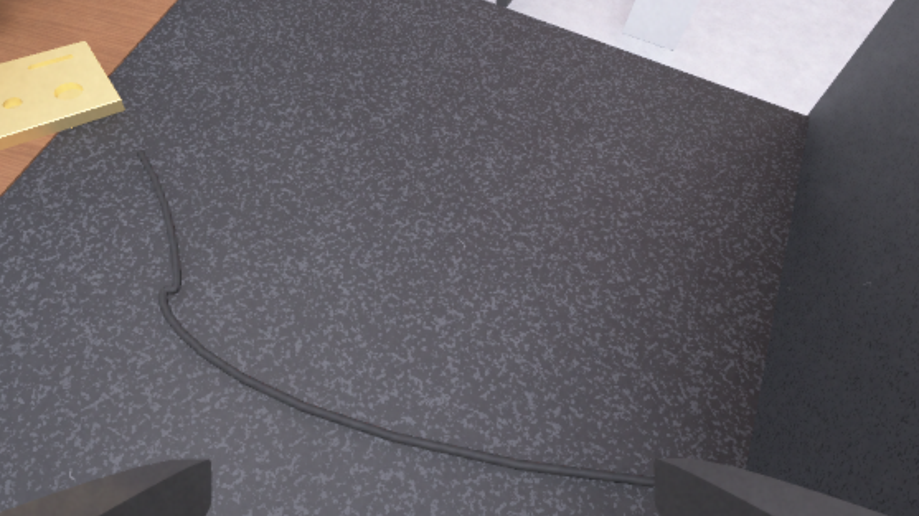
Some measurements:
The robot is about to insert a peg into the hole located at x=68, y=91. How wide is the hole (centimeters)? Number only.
2
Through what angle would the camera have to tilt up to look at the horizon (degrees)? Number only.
53
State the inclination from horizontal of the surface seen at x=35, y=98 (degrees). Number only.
0
